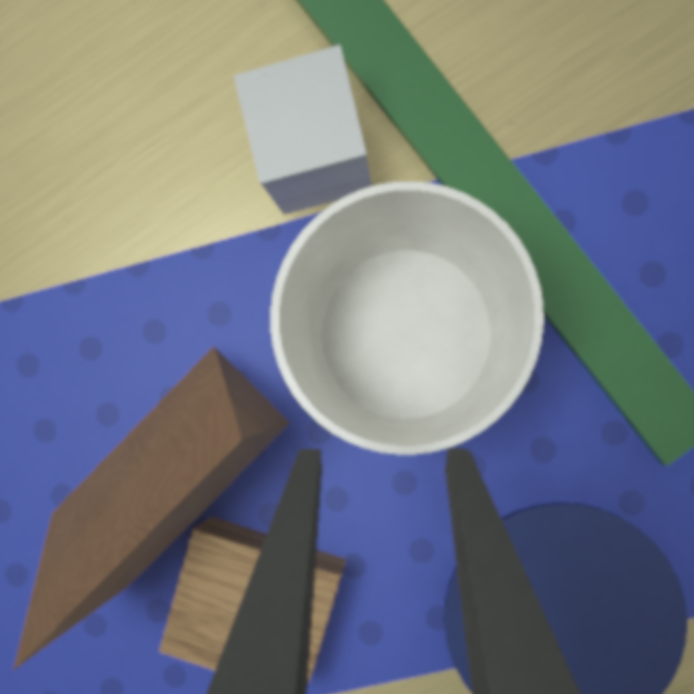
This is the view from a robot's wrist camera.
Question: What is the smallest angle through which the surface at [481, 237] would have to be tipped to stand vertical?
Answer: 3°.

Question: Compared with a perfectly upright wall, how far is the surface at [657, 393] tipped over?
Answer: 90°.

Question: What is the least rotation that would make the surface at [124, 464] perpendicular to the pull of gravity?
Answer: 57°.

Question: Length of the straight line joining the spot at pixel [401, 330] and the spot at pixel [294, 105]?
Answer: 4 inches.

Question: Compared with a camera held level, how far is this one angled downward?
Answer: 83°.

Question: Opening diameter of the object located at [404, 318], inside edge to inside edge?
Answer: 3 inches.

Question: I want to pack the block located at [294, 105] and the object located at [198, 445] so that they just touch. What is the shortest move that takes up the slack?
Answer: 3 inches.

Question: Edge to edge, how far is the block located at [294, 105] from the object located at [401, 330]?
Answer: 1 inch.

